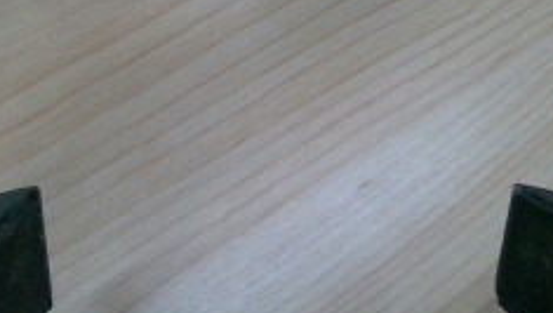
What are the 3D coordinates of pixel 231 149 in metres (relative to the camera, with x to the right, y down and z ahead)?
(-0.013, -0.002, 0.141)

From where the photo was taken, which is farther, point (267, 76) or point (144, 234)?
point (267, 76)

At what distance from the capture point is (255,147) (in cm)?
14.2

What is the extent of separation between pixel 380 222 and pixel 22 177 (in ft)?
0.317

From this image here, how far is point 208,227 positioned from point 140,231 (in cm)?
1.8

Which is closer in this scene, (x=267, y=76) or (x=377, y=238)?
(x=377, y=238)

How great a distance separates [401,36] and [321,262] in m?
0.077

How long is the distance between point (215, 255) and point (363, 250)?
3.7 cm

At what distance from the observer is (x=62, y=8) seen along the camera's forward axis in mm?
162

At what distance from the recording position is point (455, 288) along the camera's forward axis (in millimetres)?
127

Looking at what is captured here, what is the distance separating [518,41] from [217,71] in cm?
9.2

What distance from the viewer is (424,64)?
0.521 ft

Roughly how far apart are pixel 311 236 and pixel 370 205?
1.8 cm

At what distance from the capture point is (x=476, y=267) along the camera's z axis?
130 millimetres

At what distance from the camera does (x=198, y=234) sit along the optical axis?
0.130m

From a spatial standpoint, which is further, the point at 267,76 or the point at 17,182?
the point at 267,76

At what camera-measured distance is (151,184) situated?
13.5 cm

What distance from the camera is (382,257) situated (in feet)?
0.426

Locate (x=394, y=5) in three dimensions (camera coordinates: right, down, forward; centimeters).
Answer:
(3.7, -4.8, 16.9)

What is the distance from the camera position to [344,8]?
0.550 feet

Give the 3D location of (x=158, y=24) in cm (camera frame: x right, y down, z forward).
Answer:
(-3.8, -4.2, 16.1)
